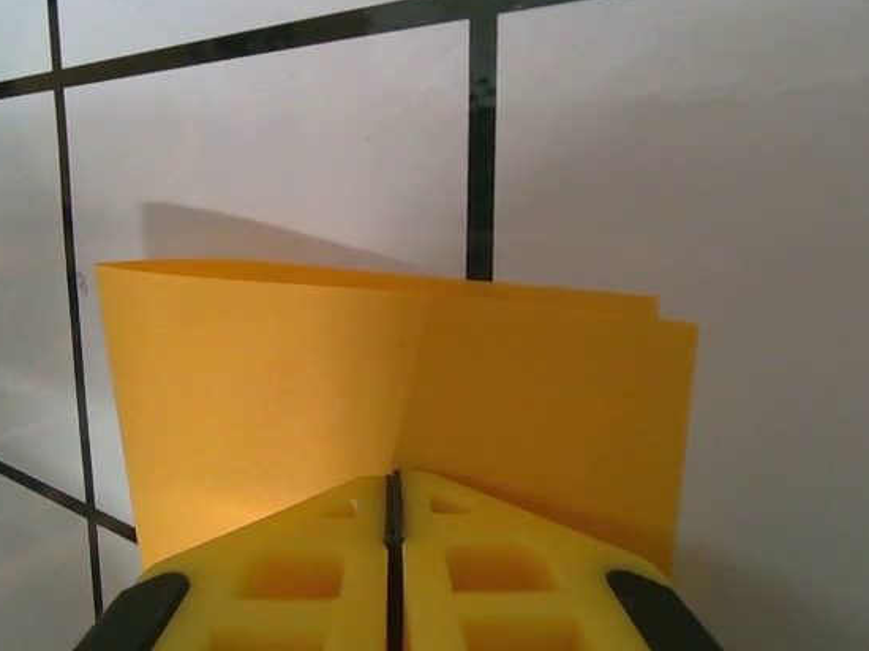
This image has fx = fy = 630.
**How far left or right should I steer the arm to line up with the paper at x=275, y=383?**
left 2.0 centimetres

**gripper cam: up or down to line up with the paper at x=275, y=383?**
up

**Can you tell how far the paper at x=275, y=383 is from the camera?**
10.3 centimetres

